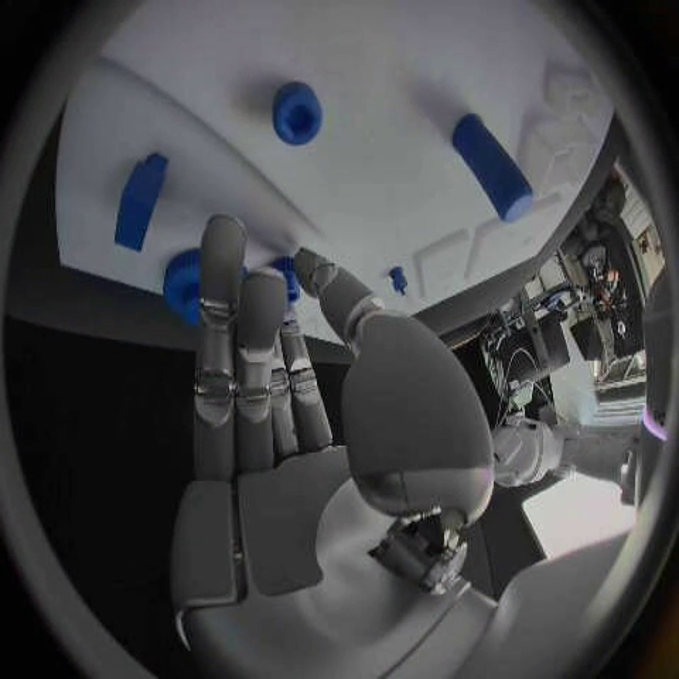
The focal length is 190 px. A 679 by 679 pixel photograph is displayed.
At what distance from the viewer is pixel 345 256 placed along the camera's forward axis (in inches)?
5.40

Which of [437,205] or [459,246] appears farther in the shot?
[459,246]

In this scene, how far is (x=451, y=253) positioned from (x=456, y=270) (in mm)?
46

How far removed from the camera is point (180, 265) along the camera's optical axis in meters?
0.085

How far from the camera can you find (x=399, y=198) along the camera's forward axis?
9.3 centimetres

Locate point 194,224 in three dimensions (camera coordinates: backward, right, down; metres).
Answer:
(-0.076, -0.072, -0.047)

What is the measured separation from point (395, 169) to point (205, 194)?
8.9 centimetres

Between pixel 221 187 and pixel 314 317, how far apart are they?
6.16 inches

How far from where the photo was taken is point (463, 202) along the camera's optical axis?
10.3cm

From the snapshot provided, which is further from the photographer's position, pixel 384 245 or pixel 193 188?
pixel 384 245

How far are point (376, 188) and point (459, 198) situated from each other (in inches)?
2.54

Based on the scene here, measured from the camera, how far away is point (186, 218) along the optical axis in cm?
7.1

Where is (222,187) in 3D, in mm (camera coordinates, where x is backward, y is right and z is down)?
(-67, -50, -55)

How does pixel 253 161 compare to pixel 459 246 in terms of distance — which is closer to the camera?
pixel 253 161

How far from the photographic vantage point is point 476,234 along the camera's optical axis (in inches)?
5.33

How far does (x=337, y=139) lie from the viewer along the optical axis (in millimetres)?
61

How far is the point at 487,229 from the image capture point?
0.420 ft

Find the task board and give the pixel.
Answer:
[396, 112]
